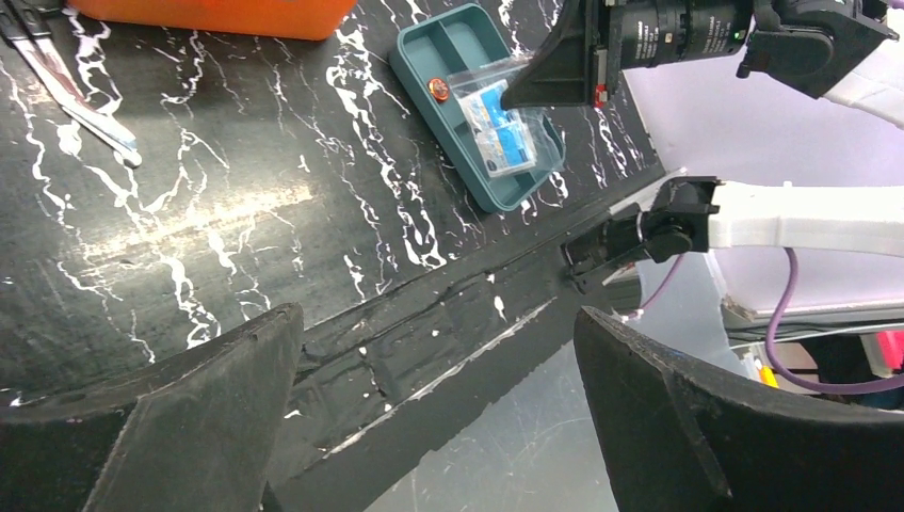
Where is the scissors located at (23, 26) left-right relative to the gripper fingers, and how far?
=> 0.275 m to the left
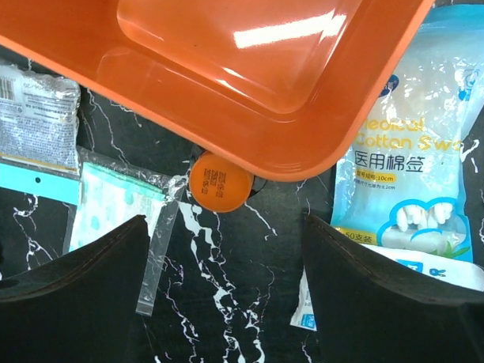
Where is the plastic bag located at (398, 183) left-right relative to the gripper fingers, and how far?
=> 0.111 m to the right
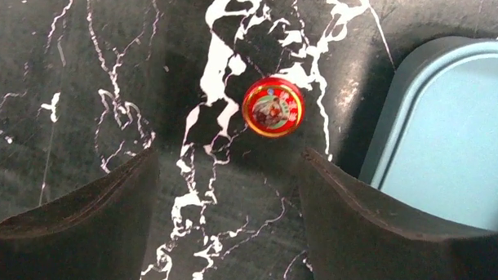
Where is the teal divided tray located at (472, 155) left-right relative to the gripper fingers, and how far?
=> 0.107 m to the right
